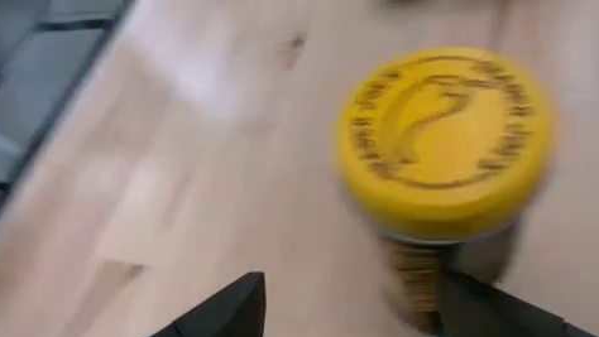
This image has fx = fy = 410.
Q: how wide the yellow-lidded jar is? Measure in meters. Number only.
A: 0.044
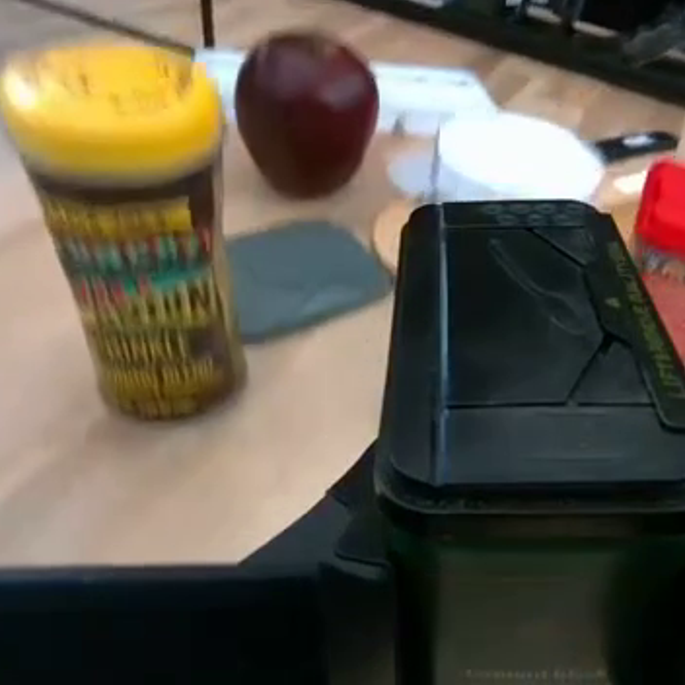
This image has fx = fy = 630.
Q: how wide the yellow-lidded amber jar is? Measure in meters. Number only.
A: 0.045
